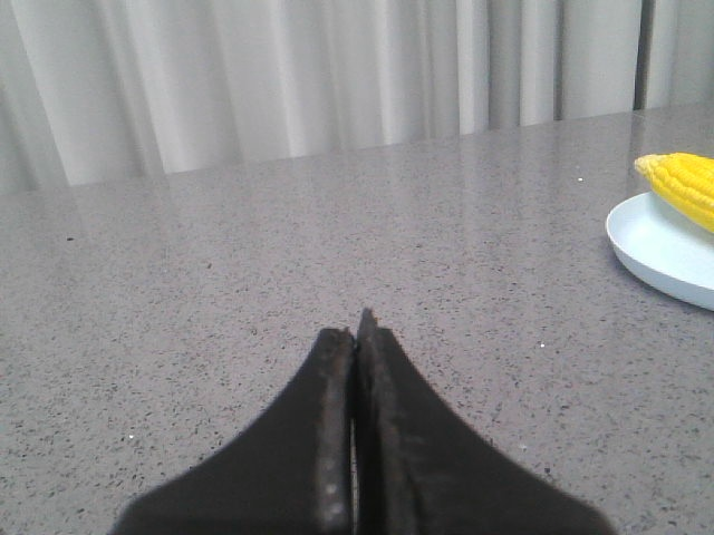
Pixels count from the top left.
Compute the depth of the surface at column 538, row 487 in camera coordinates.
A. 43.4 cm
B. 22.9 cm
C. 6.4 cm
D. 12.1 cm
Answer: C. 6.4 cm
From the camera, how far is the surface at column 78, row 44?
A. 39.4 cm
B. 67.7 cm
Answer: B. 67.7 cm
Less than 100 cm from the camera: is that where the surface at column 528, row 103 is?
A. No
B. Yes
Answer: B. Yes
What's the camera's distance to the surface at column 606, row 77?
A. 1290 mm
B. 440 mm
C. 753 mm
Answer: C. 753 mm
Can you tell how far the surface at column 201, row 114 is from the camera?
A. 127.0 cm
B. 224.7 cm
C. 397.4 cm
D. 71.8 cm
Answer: D. 71.8 cm
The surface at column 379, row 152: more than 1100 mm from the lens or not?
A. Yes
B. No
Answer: B. No
